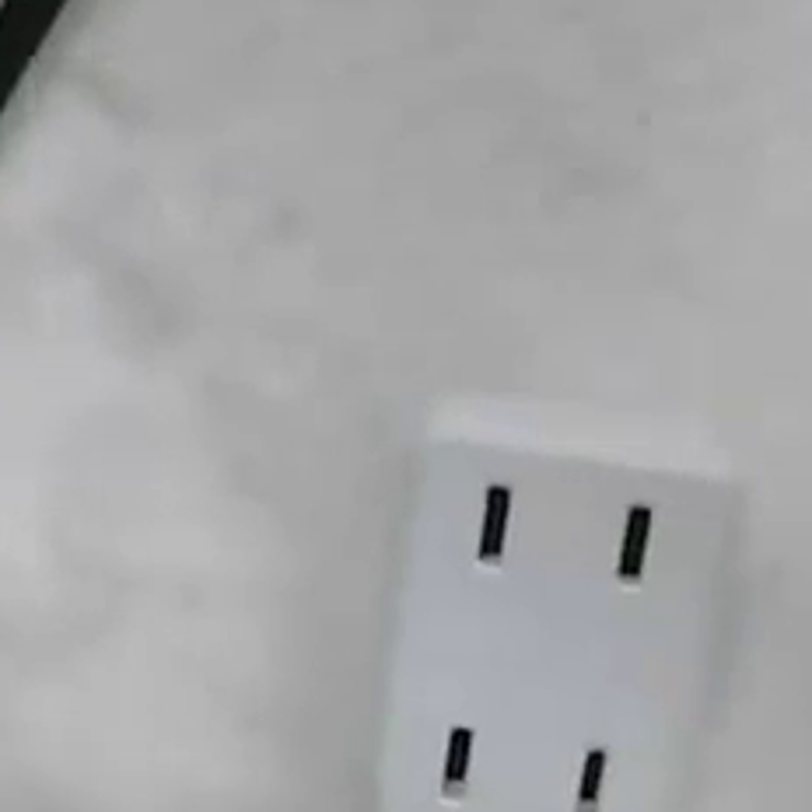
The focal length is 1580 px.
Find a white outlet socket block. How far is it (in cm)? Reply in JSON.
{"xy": [568, 565], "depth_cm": 15.2}
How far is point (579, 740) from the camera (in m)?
0.16
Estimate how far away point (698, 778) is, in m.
0.16
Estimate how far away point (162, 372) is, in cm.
15.3
